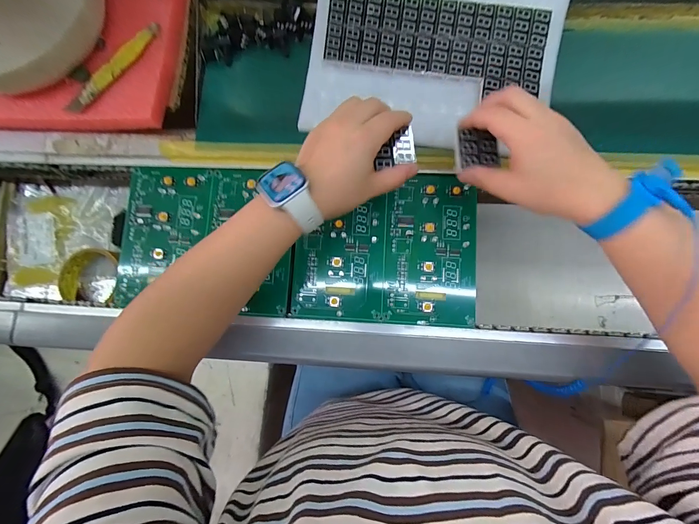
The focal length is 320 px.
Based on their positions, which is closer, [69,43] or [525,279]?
[69,43]

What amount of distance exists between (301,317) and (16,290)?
0.434m

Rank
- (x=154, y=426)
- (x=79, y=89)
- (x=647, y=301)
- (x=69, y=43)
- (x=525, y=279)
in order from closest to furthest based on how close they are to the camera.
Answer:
(x=154, y=426)
(x=647, y=301)
(x=69, y=43)
(x=79, y=89)
(x=525, y=279)

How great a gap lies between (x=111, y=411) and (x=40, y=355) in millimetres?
526

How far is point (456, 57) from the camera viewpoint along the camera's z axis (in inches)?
13.96

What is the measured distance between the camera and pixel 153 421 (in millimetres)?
229

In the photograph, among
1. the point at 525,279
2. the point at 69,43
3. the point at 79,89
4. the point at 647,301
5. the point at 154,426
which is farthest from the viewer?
the point at 525,279

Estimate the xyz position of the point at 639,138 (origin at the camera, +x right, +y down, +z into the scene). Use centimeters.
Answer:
(37.3, -15.9, 41.5)

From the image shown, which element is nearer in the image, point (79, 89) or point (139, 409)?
point (139, 409)

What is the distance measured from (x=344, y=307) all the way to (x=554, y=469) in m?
0.224

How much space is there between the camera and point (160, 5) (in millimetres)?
378

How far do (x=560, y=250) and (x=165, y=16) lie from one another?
574 millimetres

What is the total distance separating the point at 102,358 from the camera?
240 mm

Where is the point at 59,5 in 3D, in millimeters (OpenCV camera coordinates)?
(-339, -300, 378)

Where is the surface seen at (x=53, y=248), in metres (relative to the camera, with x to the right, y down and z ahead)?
(-0.433, -0.020, 0.473)

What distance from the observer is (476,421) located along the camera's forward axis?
1.050 feet

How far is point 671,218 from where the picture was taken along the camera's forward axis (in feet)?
0.748

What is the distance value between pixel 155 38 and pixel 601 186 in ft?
1.565

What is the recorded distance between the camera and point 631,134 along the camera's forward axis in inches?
16.30

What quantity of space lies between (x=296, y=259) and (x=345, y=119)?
0.537 feet

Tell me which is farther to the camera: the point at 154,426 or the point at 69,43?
the point at 69,43

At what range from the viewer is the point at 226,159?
0.377 m

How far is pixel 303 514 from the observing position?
203 mm
